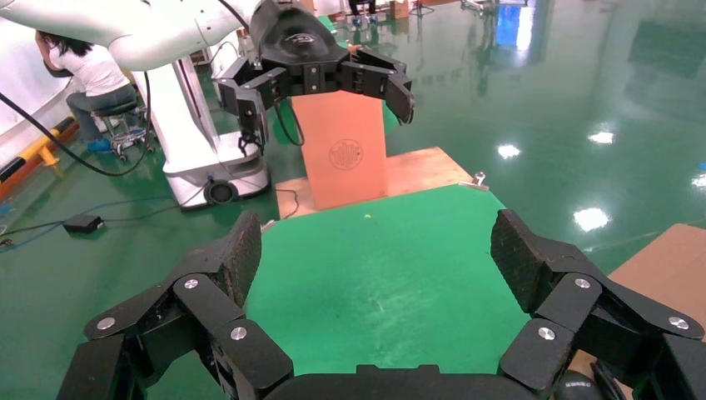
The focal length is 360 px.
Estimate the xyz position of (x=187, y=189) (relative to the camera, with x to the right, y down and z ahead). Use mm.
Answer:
(-867, -75, 1873)

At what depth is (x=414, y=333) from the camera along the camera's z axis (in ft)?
1.906

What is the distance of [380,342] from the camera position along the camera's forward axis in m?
0.570

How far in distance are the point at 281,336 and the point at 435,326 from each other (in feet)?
0.819

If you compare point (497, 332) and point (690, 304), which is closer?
point (690, 304)

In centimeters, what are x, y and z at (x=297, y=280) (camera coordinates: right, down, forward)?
(-10.9, 14.4, 68.6)

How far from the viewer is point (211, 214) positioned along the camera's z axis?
1.921m

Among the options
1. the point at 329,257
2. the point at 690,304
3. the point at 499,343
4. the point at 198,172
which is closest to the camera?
the point at 690,304

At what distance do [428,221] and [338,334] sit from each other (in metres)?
0.346

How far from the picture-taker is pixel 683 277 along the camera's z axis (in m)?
0.440

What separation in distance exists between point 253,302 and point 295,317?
0.086m

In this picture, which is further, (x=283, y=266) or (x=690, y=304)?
(x=283, y=266)

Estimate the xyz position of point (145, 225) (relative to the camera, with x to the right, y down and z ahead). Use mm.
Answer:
(-1083, 110, 1860)

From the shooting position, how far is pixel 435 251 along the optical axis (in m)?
0.737

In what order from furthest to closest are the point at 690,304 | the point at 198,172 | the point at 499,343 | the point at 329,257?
the point at 198,172
the point at 329,257
the point at 499,343
the point at 690,304

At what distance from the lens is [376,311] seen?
62.1cm

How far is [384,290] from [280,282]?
19.4cm

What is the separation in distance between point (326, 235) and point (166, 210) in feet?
4.957

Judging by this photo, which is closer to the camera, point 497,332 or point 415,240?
point 497,332

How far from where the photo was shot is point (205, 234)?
5.881 feet

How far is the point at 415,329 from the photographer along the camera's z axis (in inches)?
23.09

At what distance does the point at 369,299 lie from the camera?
642 millimetres

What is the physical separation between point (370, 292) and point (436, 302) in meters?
0.117
